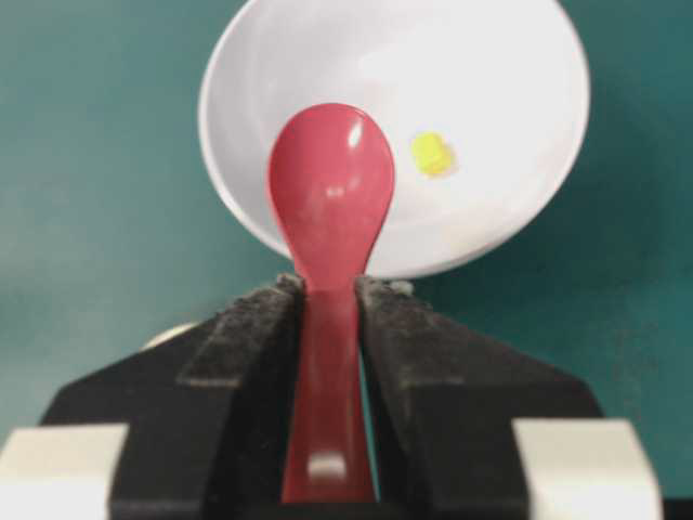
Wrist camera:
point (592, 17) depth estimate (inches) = 13.9
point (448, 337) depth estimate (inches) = 4.3
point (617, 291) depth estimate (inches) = 11.8
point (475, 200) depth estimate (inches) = 11.7
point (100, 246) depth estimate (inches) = 13.6
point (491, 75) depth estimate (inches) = 12.4
